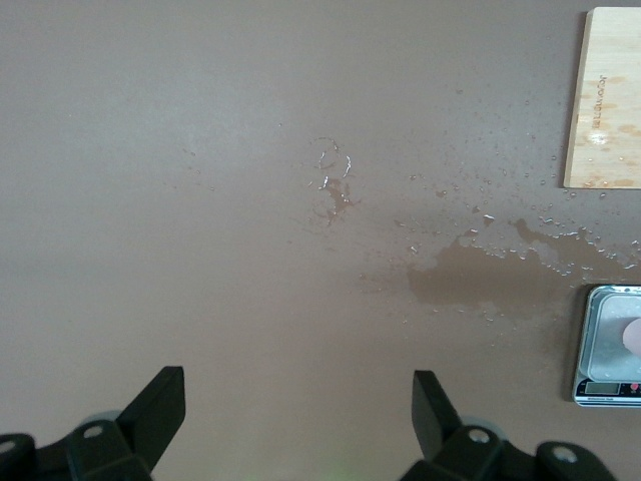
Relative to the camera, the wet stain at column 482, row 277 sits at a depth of 24 inches.
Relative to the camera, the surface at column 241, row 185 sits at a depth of 22 inches.
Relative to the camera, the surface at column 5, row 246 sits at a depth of 23 inches.
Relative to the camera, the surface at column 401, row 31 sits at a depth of 21 inches.
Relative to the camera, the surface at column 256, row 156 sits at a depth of 22 inches.
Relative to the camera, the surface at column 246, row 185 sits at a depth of 22 inches.
